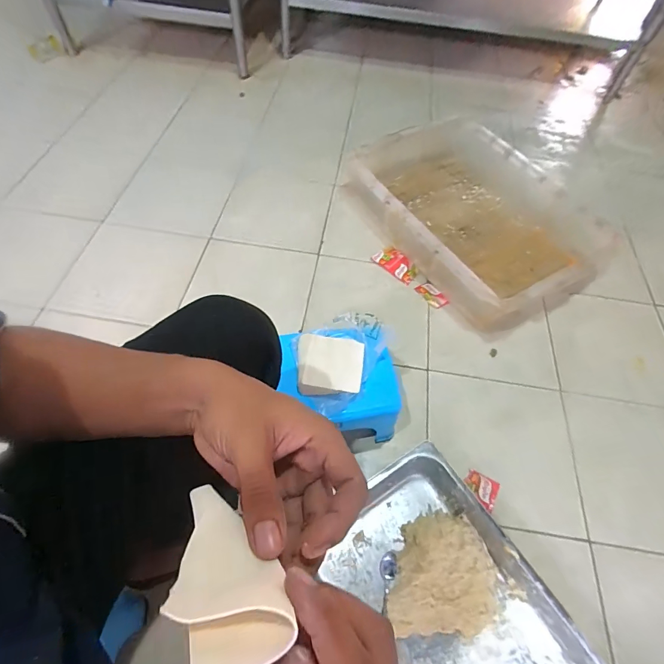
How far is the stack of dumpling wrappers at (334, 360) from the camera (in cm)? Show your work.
Endpoints: (296, 364), (363, 364)
Physical span ≈ 11.3 cm
Span in pixels = 363 - 296 = 67 px
Focal length ≈ 380 px
Depth = focal length × physical span / span in pixels = 380 × 11.3 / 67 = 64.1 cm
